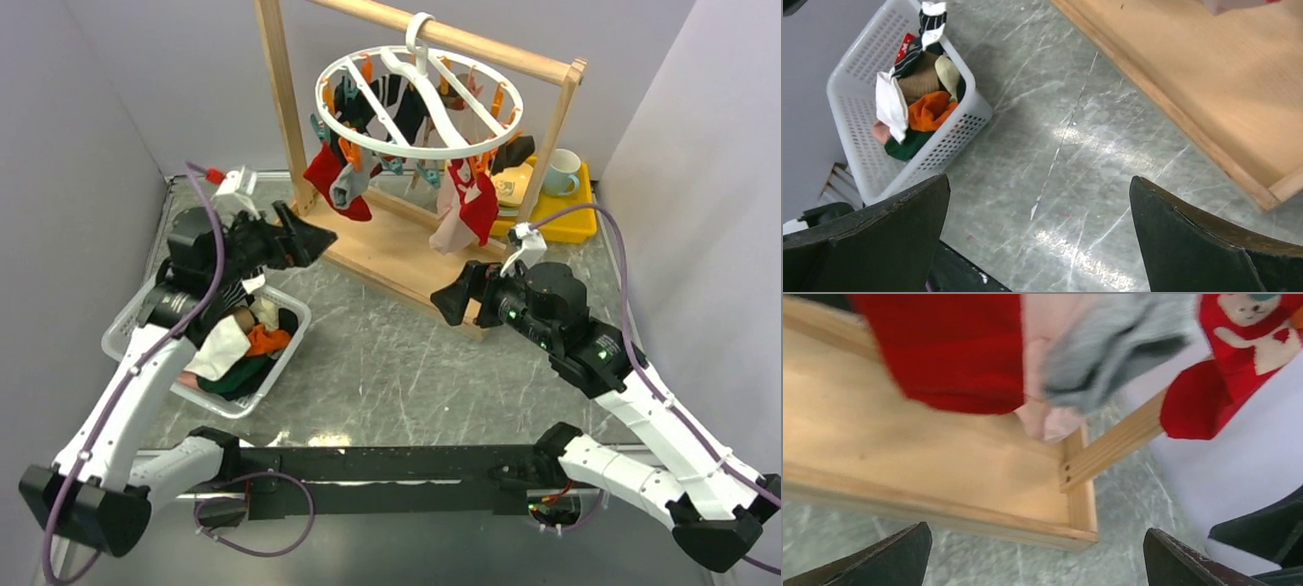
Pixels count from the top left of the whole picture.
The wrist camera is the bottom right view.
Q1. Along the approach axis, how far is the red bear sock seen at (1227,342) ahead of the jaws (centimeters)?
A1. 19.9 centimeters

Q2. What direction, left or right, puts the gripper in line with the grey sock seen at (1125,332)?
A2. Right

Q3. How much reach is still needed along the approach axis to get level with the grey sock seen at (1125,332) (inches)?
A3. 1.8 inches

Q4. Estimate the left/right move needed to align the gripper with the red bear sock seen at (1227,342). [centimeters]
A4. 14.3 centimeters to the right

